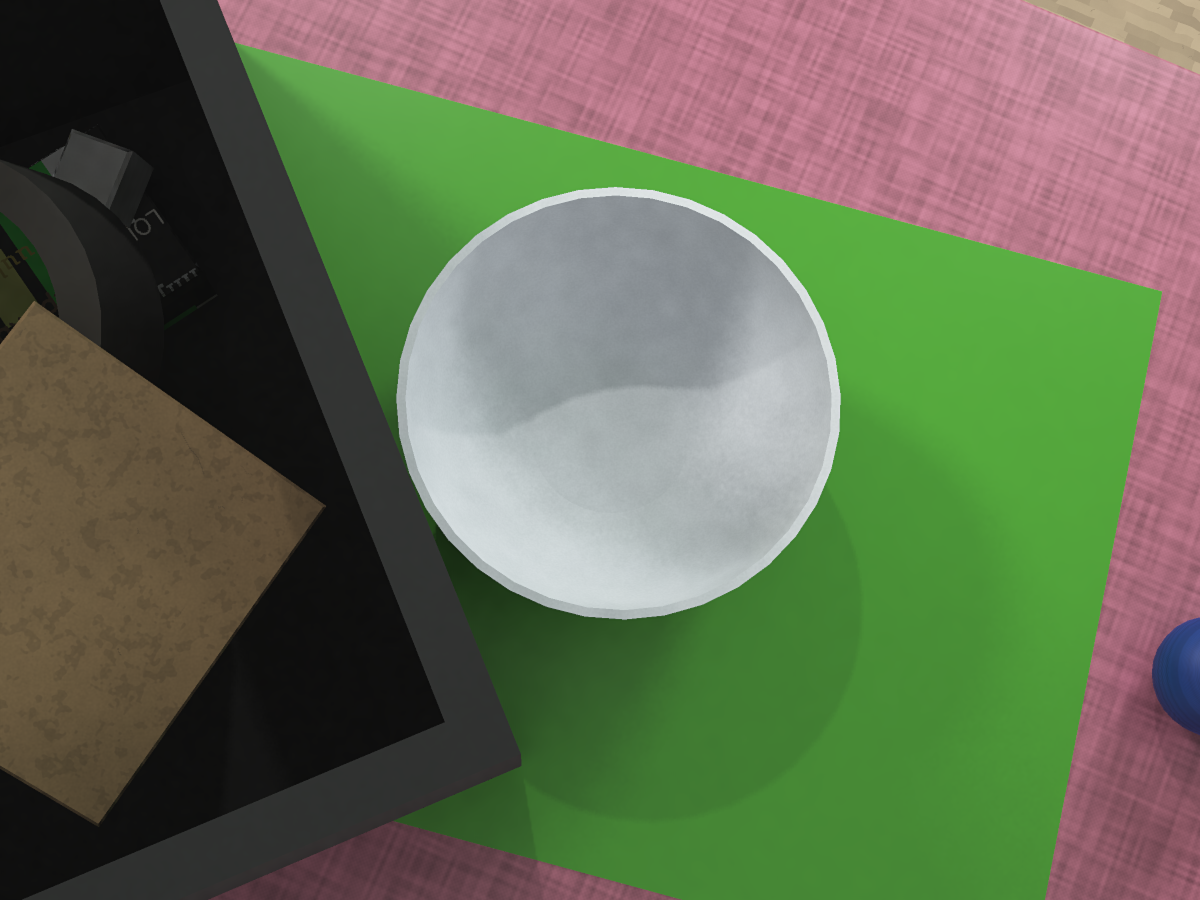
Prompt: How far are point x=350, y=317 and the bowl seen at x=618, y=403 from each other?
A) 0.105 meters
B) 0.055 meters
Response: A

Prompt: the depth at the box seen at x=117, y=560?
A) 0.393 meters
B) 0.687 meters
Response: A

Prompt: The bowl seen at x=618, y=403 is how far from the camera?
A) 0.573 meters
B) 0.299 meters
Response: A

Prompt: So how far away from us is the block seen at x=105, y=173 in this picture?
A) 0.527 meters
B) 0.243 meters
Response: A

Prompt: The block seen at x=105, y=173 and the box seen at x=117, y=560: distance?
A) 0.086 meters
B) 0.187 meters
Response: B

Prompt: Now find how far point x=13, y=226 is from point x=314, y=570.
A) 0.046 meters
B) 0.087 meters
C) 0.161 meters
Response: C

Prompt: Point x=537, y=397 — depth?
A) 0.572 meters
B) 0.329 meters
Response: A

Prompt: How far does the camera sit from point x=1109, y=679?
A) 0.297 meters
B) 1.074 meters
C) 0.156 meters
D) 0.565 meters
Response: D

